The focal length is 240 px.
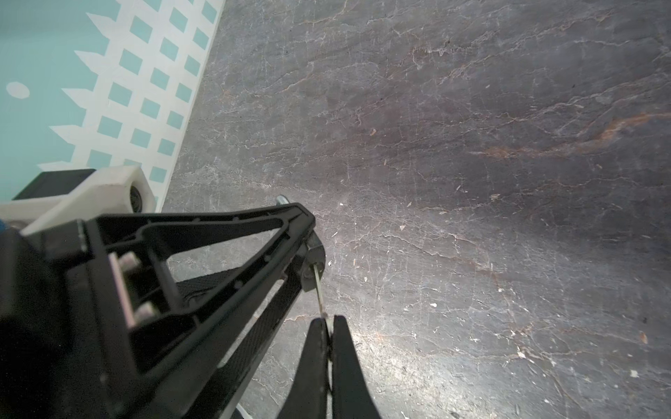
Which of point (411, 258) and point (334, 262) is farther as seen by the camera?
point (334, 262)

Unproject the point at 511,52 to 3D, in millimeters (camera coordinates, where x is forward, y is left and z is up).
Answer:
(231, -179, 137)

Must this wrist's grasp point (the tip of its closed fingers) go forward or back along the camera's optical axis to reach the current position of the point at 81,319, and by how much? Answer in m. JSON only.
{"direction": "back", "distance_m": 0.036}

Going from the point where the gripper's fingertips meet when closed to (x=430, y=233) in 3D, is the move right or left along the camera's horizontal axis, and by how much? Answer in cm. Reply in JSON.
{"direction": "right", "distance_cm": 10.4}

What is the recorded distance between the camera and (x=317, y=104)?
13.01 inches

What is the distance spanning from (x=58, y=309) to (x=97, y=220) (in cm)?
3.3

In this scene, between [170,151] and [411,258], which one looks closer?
[411,258]

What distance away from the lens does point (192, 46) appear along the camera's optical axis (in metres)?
0.517

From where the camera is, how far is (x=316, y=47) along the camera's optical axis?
0.346m

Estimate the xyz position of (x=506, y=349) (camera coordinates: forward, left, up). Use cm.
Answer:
(20.1, -15.1, -12.0)

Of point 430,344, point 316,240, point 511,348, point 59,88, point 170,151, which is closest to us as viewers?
point 316,240

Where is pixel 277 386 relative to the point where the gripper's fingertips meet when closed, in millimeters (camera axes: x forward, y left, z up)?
(199, 65, -167)

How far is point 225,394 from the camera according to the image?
0.285ft

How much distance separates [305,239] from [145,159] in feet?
1.814

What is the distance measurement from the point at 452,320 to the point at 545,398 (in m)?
0.077

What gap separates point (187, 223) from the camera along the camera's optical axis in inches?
3.62

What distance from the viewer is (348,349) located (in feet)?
0.243

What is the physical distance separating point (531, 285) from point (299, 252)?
8.34 inches

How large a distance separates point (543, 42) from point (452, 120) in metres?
0.099

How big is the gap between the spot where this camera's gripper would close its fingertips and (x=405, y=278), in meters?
0.173

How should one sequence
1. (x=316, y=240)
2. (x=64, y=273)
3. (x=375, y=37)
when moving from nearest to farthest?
(x=64, y=273), (x=316, y=240), (x=375, y=37)

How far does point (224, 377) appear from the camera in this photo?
0.091 m

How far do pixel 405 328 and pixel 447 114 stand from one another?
214 mm

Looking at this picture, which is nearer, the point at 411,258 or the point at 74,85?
the point at 411,258

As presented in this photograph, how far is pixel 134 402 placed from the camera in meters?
0.050

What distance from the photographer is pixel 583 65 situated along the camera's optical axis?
0.205 metres

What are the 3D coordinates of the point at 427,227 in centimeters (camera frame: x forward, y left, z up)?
(24.3, -10.1, -2.6)
